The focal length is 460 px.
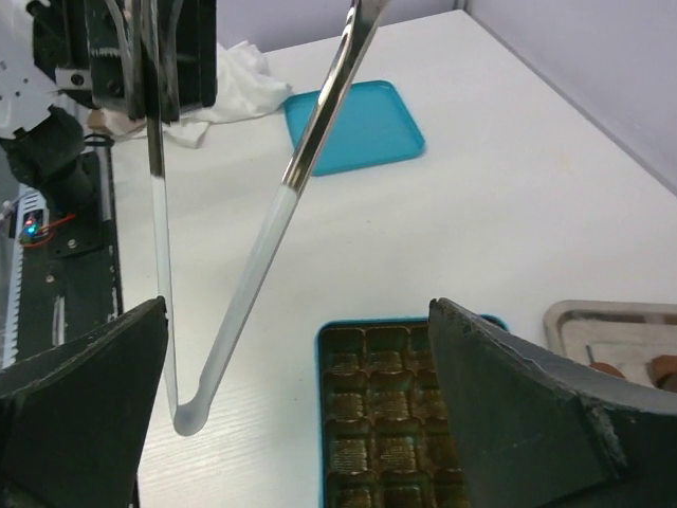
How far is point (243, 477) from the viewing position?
40.9 centimetres

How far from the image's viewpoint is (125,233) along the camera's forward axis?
0.585 metres

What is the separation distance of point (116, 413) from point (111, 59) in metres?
0.172

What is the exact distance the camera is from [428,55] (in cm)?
83.0

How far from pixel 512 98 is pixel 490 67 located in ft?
0.309

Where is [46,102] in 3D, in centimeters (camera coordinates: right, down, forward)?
(-33.0, -17.2, 48.8)

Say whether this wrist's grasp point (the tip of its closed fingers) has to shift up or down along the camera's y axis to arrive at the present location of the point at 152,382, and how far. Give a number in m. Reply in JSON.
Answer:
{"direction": "down", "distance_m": 0.020}

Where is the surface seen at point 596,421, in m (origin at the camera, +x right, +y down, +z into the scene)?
(0.037, 0.024, 0.068)

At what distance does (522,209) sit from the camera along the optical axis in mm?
606

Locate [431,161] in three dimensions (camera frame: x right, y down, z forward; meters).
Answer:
(0.130, -0.131, 0.662)

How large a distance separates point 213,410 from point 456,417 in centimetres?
37.5

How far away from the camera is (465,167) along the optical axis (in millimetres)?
653

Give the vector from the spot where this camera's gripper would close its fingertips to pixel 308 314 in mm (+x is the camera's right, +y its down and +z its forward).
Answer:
(-21, 51, 363)

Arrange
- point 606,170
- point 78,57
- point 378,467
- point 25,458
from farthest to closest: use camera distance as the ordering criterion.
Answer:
point 606,170, point 378,467, point 78,57, point 25,458

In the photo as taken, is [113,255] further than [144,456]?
Yes

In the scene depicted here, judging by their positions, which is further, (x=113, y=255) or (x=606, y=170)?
(x=606, y=170)

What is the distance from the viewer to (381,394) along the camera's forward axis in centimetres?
42.7

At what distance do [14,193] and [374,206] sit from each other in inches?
20.52

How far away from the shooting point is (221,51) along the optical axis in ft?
2.511

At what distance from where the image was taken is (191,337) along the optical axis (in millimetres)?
494

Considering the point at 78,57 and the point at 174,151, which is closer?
the point at 78,57

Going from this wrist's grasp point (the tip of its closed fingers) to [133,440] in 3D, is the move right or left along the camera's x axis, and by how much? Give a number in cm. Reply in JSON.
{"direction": "left", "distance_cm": 3.9}

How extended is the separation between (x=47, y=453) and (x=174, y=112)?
12.5 centimetres

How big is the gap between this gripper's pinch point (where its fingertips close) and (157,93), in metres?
0.092

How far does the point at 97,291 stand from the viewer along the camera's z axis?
52.5 cm

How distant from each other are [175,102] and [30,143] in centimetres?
43.7

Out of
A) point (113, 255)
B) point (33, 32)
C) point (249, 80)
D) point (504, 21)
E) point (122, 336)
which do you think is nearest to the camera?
point (122, 336)
